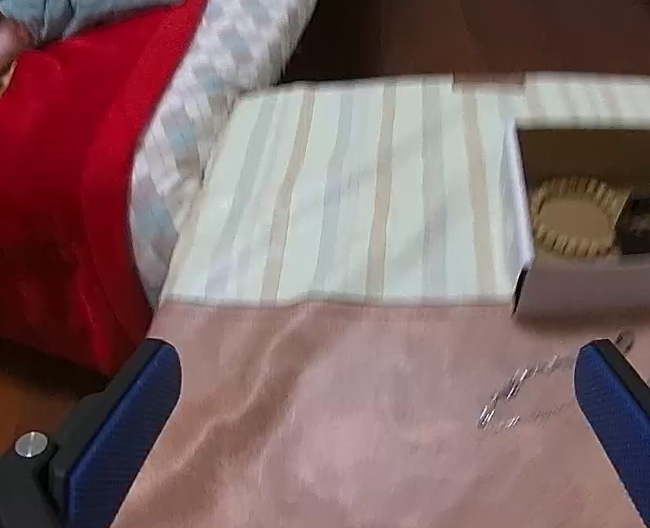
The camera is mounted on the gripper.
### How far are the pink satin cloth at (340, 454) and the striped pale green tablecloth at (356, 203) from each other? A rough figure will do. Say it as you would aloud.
twenty centimetres

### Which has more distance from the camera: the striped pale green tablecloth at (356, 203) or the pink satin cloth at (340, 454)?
the striped pale green tablecloth

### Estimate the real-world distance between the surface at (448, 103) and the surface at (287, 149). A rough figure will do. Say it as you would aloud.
sixteen centimetres

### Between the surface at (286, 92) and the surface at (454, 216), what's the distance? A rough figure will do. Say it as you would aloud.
twenty-four centimetres

